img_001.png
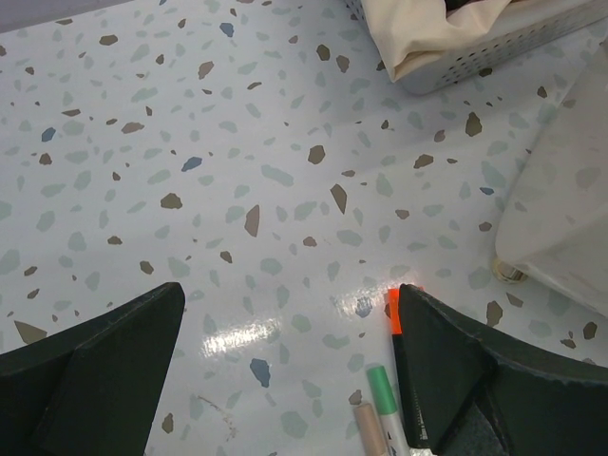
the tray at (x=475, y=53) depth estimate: 27.7 cm.
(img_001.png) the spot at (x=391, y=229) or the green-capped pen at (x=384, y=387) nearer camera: The green-capped pen at (x=384, y=387).
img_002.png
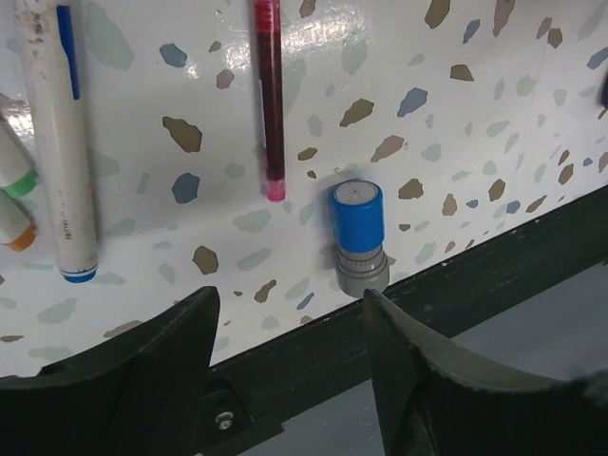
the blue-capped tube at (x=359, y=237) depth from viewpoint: 19.6 cm.
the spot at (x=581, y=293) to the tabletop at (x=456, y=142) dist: 33.5 cm.
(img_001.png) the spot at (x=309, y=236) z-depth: 29.9 cm.
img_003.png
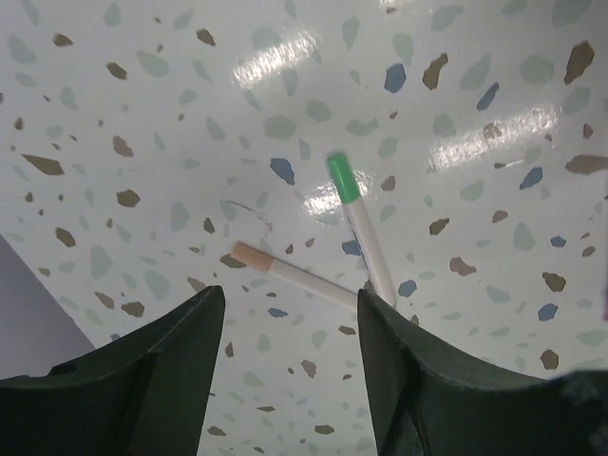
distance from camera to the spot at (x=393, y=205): 24.6 cm.
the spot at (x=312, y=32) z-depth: 20.9 cm.
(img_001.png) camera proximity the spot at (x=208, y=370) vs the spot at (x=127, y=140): The spot at (x=208, y=370).
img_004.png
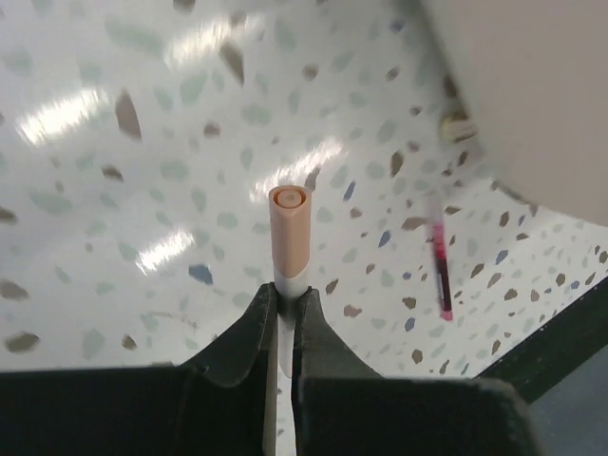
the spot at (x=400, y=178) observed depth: 30.8 cm.
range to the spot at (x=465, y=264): 37.0 cm.
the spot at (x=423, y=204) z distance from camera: 32.6 cm.
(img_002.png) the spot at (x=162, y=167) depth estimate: 16.0 cm.
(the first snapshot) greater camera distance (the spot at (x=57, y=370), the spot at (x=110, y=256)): The spot at (x=110, y=256).
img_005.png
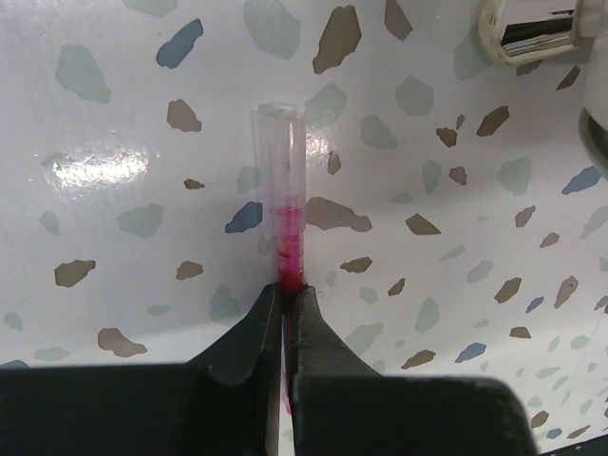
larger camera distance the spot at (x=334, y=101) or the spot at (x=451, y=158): The spot at (x=451, y=158).
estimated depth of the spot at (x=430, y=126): 13.3 cm.
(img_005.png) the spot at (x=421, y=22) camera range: 11.5 cm.
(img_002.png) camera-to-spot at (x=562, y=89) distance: 22.8 cm.
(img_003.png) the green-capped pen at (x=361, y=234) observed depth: 25.6 cm.
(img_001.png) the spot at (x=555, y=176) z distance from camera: 29.7 cm.
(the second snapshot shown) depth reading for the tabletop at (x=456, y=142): 22.0 cm.
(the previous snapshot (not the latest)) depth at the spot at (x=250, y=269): 28.7 cm.
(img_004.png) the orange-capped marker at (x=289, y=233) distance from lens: 12.2 cm.
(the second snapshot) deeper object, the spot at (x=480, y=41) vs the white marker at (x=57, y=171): The spot at (x=480, y=41).
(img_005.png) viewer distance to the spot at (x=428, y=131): 13.3 cm.
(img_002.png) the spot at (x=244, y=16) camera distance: 13.8 cm.
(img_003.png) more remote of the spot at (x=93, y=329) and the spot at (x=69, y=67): The spot at (x=93, y=329).
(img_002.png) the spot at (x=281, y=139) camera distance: 16.6 cm.
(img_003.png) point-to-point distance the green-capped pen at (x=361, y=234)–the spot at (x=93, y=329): 27.1 cm.
